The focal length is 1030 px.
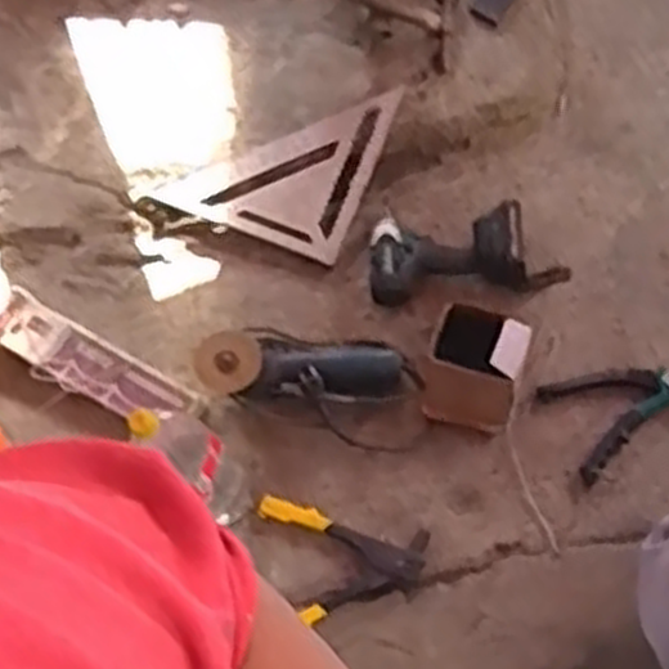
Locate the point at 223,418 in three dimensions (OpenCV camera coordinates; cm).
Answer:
(-16.3, 12.9, 157.6)

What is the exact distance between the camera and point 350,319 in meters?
1.629

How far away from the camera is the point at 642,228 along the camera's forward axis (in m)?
1.634

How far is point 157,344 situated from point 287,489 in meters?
0.322

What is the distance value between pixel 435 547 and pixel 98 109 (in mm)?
897

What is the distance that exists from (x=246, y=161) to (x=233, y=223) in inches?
3.99

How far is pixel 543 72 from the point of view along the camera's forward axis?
1794 mm

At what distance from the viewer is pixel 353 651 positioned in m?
1.423

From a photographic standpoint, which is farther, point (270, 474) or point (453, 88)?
point (453, 88)

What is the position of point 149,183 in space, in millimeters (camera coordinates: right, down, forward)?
(-285, -234, 1741)

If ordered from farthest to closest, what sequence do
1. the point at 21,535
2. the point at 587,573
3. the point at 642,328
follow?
1. the point at 642,328
2. the point at 587,573
3. the point at 21,535

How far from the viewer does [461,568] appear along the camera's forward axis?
1.444m

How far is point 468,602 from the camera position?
1.431m

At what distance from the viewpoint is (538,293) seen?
1.633 meters

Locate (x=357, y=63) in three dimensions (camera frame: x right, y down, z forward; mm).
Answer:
(44, -436, 1758)

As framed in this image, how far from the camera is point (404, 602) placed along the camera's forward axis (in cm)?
144.1

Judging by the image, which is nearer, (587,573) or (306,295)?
(587,573)

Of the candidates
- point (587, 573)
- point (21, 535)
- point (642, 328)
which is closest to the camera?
point (21, 535)

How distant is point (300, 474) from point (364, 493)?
3.93 inches

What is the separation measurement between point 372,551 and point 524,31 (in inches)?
37.21

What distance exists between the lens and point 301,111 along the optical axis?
5.713 feet

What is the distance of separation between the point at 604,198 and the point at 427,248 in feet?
1.045
